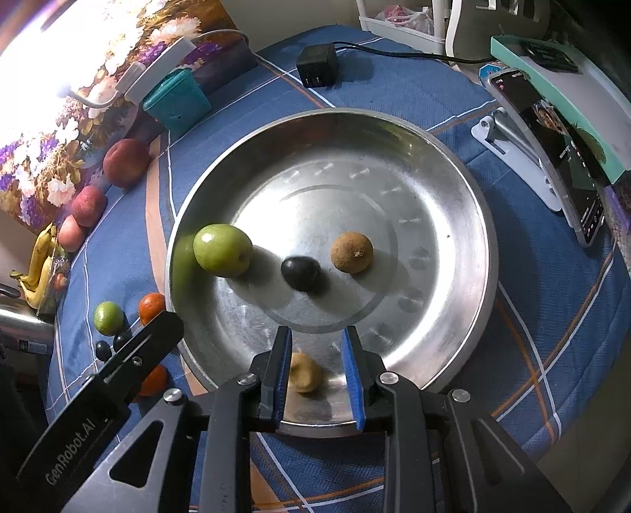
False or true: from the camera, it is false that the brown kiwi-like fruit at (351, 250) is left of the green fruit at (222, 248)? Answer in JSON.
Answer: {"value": "true"}
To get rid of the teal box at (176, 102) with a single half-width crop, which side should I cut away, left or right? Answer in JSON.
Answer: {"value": "left"}
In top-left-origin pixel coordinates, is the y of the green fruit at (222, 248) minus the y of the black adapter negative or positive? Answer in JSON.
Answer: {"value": "positive"}
